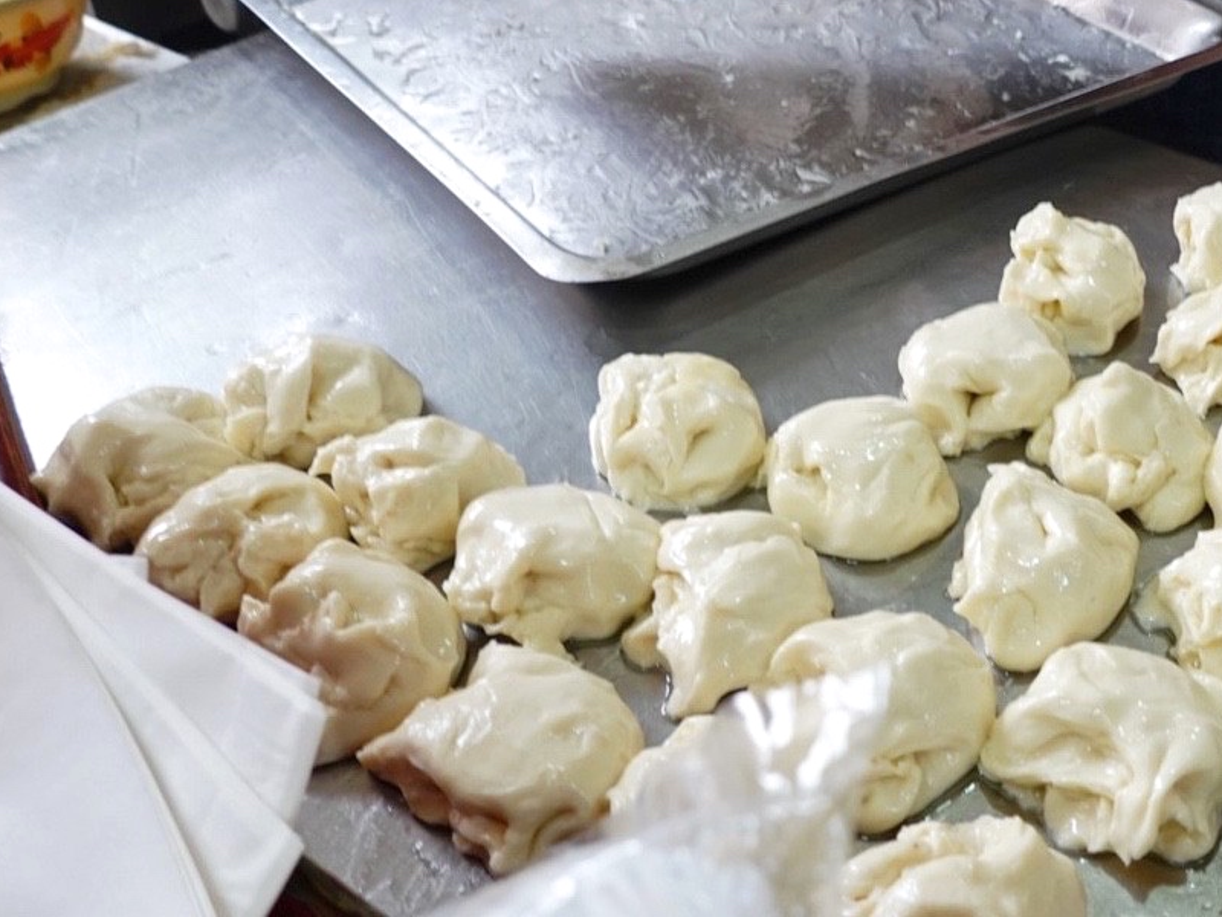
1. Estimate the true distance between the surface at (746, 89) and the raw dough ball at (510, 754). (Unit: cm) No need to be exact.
43
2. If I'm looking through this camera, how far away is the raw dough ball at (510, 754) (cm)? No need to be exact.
72
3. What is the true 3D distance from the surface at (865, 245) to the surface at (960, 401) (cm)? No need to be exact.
13
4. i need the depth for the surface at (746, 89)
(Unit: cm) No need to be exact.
105
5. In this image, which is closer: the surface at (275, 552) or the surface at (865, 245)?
surface at (275, 552)
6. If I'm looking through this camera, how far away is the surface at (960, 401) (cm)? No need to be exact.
86
